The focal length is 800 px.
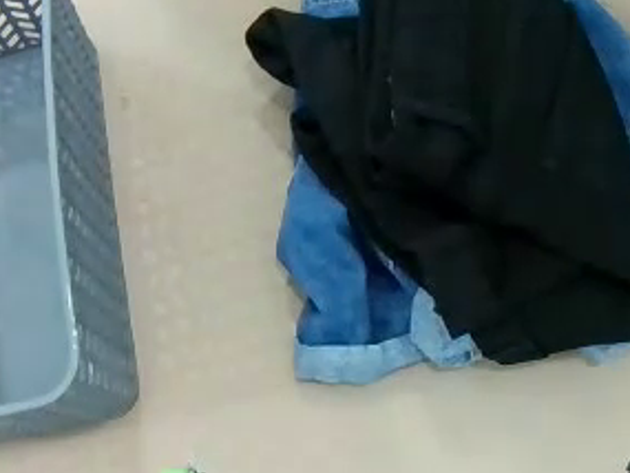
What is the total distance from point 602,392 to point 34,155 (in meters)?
0.409

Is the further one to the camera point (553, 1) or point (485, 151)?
point (553, 1)

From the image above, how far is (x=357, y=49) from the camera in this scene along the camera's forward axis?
1.523ft

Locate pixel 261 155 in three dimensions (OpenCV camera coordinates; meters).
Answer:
(-0.036, -0.053, 0.529)

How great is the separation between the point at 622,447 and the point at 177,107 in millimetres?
368

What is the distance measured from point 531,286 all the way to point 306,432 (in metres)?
0.160

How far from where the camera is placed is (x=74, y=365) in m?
0.366

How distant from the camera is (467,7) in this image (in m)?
0.455

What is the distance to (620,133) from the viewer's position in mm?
442

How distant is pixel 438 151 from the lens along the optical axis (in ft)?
1.357

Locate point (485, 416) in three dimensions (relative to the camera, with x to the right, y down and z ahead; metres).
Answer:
(0.100, 0.108, 0.461)

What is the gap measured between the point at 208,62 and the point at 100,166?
0.111 meters

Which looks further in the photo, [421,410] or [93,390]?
[421,410]

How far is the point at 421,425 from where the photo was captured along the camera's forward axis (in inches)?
18.22

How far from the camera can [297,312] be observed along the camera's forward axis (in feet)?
1.615

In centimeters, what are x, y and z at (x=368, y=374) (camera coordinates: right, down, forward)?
(3.0, 8.0, 46.0)

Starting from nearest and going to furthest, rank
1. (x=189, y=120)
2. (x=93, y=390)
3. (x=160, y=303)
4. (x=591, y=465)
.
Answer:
(x=93, y=390)
(x=591, y=465)
(x=160, y=303)
(x=189, y=120)

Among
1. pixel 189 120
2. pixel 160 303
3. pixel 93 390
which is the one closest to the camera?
pixel 93 390

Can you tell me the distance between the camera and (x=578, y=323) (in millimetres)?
422

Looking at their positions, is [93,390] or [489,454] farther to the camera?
[489,454]

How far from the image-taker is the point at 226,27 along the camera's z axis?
0.565 metres

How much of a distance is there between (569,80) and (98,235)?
11.46 inches

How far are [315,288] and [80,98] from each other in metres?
0.189
